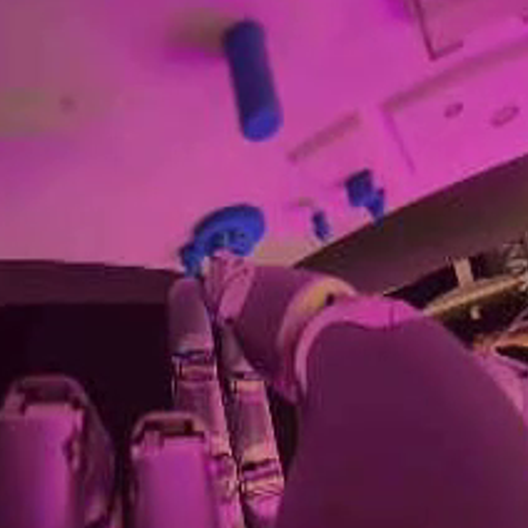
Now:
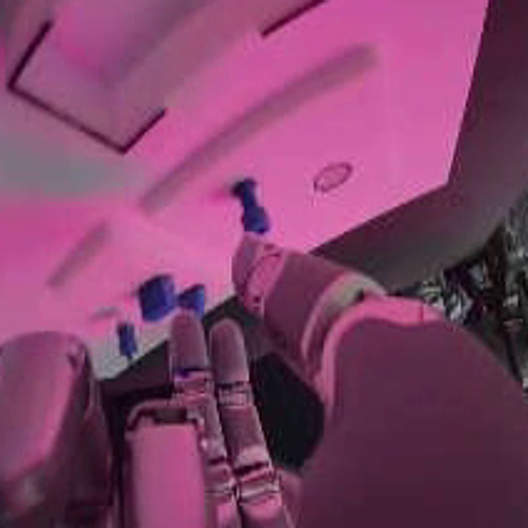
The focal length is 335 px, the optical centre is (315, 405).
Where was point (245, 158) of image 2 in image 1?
[465, 86]
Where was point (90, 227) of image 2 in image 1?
[348, 108]
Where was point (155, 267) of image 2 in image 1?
[366, 160]
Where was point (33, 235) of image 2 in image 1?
[312, 99]
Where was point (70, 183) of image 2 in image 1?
[360, 67]
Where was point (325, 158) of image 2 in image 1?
[505, 99]
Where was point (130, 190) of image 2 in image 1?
[387, 88]
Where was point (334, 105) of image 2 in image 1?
[524, 64]
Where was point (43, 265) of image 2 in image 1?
[299, 130]
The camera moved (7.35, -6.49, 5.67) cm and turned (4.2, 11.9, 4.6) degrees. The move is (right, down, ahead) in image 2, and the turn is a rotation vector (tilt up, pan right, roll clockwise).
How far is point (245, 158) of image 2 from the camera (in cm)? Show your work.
In image 1: (465, 86)
Lens distortion: too large to triangulate
Depth by eye ≈ 12.6 cm
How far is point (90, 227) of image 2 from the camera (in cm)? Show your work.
In image 1: (348, 108)
Lens distortion: too large to triangulate
Depth by eye ≈ 12.3 cm
